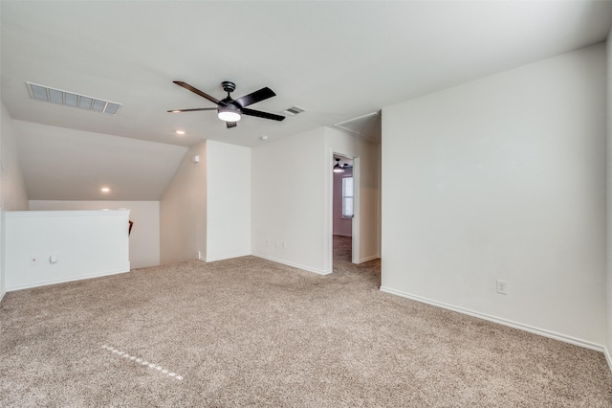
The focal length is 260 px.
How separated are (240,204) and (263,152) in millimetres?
1199

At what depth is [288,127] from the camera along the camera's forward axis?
421 cm

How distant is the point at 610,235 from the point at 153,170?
719 centimetres

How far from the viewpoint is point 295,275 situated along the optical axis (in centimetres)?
411

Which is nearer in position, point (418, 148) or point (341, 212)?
point (418, 148)

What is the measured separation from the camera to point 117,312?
107 inches

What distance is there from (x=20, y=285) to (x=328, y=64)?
15.5 ft

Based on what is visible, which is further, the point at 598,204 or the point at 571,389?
the point at 598,204

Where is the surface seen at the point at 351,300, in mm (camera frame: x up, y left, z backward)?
(-1160, -548, -3102)

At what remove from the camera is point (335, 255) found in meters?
5.71

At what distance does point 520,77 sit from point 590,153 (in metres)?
0.88

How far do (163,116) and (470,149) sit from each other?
12.8 feet

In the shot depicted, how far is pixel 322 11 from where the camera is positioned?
1706 mm

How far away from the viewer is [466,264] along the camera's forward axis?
2.70 meters

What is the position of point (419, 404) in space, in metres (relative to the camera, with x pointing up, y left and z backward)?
(-1.17, -0.66, -1.50)

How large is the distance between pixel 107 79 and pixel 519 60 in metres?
3.90

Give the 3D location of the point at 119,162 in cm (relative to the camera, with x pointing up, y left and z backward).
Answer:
(88, 394, -542)

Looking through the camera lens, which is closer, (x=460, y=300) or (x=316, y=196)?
(x=460, y=300)

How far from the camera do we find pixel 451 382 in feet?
5.53

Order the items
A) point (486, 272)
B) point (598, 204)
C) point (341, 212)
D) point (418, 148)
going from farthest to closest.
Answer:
point (341, 212) → point (418, 148) → point (486, 272) → point (598, 204)

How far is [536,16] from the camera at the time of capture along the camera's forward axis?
1743mm

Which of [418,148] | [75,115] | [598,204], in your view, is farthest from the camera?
[75,115]

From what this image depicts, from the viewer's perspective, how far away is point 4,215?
324 cm
